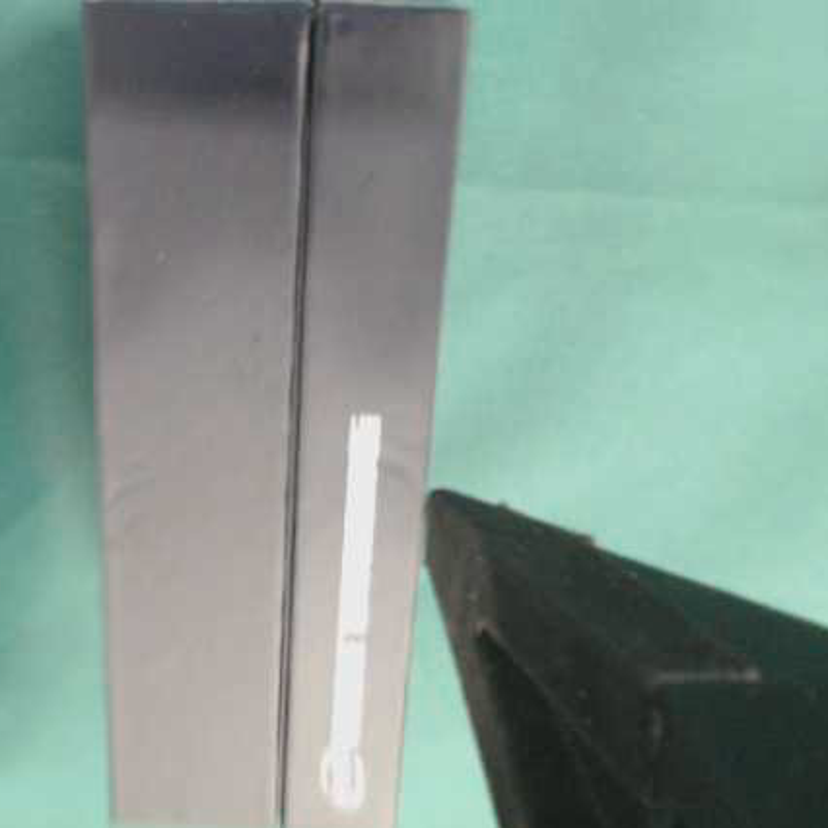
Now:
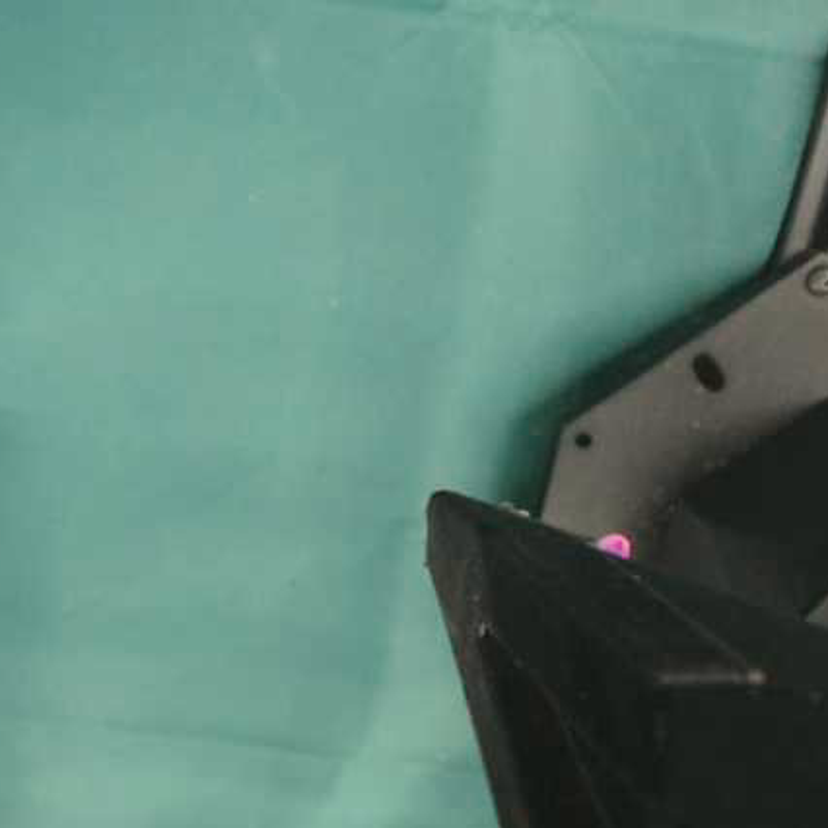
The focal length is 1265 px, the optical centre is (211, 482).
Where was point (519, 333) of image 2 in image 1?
out of view
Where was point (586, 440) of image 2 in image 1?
out of view
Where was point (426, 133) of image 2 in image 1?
out of view
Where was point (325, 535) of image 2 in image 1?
out of view
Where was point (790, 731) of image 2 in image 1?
on the gripper
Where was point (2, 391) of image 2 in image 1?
out of view
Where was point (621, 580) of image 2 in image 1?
on the gripper
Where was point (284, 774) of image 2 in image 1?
out of view
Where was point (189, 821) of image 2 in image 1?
out of view
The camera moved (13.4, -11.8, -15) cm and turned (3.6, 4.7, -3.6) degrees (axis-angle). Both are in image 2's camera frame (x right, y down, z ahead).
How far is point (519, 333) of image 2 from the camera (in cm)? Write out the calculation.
In image 1: out of view, so can't triangulate
Depth by eye: about 37.9 cm
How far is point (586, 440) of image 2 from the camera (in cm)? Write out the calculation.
In image 1: out of view, so can't triangulate
Depth by eye: about 37.2 cm
